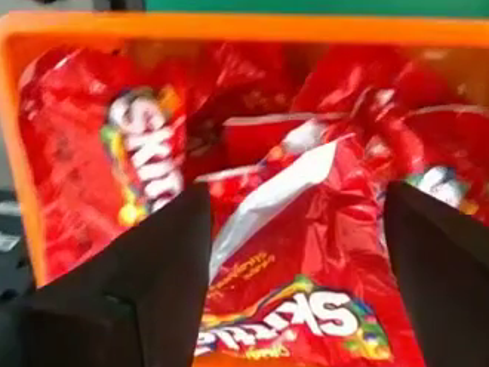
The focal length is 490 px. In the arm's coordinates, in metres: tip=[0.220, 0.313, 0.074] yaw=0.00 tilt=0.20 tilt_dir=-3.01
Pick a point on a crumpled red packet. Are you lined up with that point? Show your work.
Crumpled red packet: pixel (295, 207)
Going straight down, the gripper lands at: (310, 172)
Error right in the image ≈ -0.004 m
Error up in the image ≈ -0.010 m
Image right, in the arm's axes = (cos(yaw), sin(yaw)) = (cos(0.00), sin(0.00)) = (1.000, 0.000)
Image up, in the arm's axes = (-sin(yaw), cos(yaw)) = (0.000, 1.000)
Move = error right · image right + error up · image up = -0.004 · (1.000, 0.000) + (-0.010) · (0.000, 1.000) = (-0.004, -0.010) m
Goal = tip + move = (0.220, 0.313) + (-0.004, -0.010) = (0.216, 0.303) m
Distance to move = √((-0.004)² + (-0.010)²) = 0.011 m
Lined up (within 0.02 m)? 0.011 < 0.02, so yes
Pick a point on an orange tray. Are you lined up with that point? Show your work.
Orange tray: pixel (317, 36)
Going straight down, the gripper lands at: (310, 172)
Error right in the image ≈ 0.000 m
Error up in the image ≈ 0.037 m
Image right, in the arm's axes = (cos(yaw), sin(yaw)) = (cos(0.00), sin(0.00)) = (1.000, 0.000)
Image up, in the arm's axes = (-sin(yaw), cos(yaw)) = (0.000, 1.000)
Move = error right · image right + error up · image up = 0.000 · (1.000, 0.000) + 0.037 · (0.000, 1.000) = (0.000, 0.037) m
Goal = tip + move = (0.220, 0.313) + (0.000, 0.037) = (0.220, 0.350) m
Distance to move = √(0.000² + 0.037²) = 0.037 m
Lined up (within 0.02 m)? 0.037 ≥ 0.02, so no
